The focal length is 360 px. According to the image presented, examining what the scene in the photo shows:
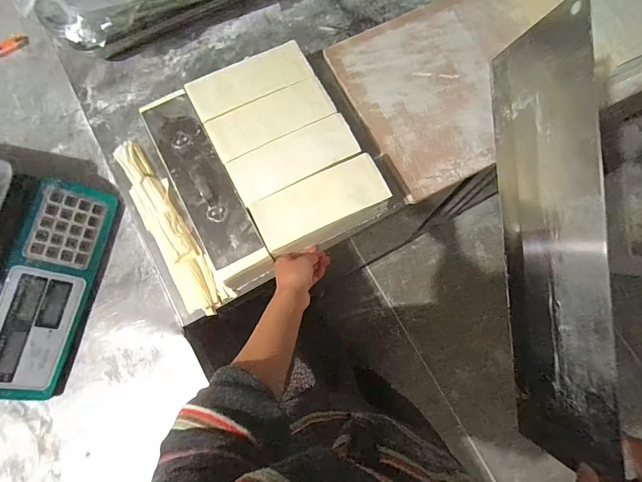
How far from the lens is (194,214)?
1.783 feet

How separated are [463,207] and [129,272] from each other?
1.073 m

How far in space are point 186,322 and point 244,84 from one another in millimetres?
411

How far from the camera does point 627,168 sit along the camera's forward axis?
1.336 meters

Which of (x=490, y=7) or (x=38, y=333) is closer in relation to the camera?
(x=38, y=333)

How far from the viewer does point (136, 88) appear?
0.687m

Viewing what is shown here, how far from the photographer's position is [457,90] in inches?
26.29

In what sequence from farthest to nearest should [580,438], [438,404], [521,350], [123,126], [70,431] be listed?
[438,404] > [123,126] > [70,431] > [521,350] > [580,438]

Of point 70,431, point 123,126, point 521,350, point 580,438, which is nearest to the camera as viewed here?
point 580,438

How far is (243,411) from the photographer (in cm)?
34.2

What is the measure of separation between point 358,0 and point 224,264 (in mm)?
605

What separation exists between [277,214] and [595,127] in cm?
38.8

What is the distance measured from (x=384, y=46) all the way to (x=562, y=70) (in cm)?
43.7

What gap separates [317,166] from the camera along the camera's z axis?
1.876 ft

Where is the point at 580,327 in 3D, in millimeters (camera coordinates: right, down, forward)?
(244, 81, 333)

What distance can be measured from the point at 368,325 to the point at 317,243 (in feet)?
2.769

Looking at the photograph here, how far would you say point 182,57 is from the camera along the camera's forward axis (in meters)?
0.703

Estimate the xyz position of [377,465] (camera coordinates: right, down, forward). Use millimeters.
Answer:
(64, 253, 392)

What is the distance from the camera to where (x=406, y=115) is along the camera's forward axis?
0.658 m

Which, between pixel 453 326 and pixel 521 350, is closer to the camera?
pixel 521 350

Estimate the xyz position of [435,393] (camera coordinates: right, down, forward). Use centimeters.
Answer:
(41.6, 55.6, 128.0)

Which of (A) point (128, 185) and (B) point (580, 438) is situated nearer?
(B) point (580, 438)

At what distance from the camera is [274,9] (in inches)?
29.05
